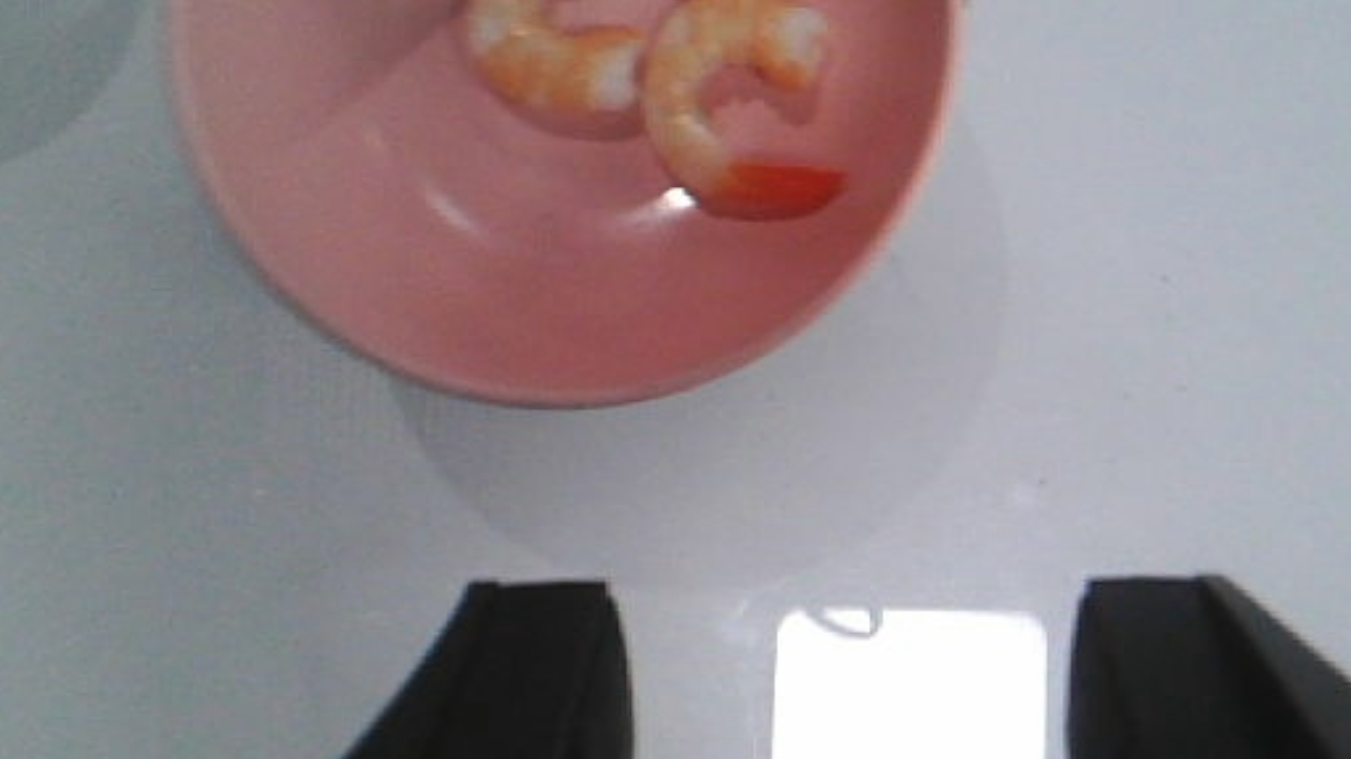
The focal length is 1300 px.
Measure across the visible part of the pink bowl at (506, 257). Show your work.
Physical span ≈ 13.4 cm
Opposite edges: (173, 63), (953, 63)
Span in pixels = 953 - 173 = 780 px
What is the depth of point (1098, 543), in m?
0.298
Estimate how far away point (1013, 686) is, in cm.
29.4
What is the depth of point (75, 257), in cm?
27.7
